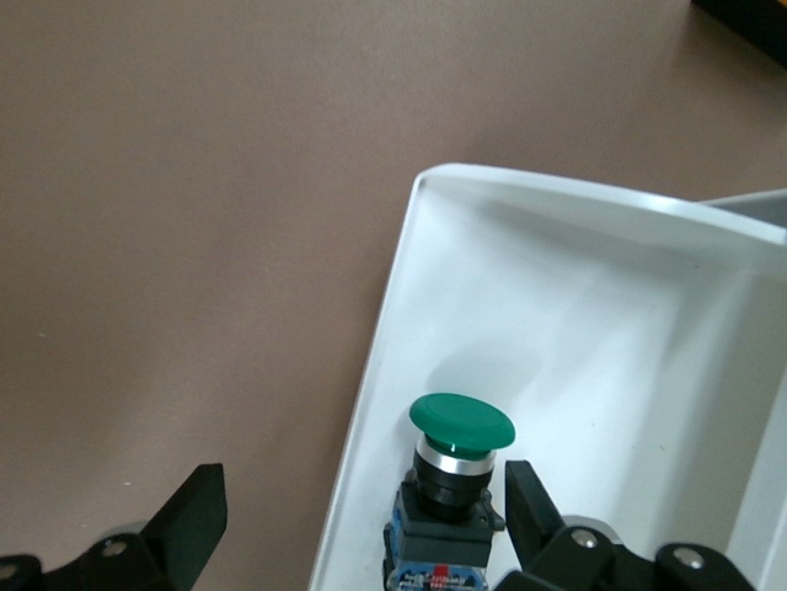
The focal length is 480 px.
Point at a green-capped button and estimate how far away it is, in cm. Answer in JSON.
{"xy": [465, 427], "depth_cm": 16.3}
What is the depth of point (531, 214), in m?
0.179
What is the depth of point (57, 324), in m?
0.254
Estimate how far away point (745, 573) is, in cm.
15.9
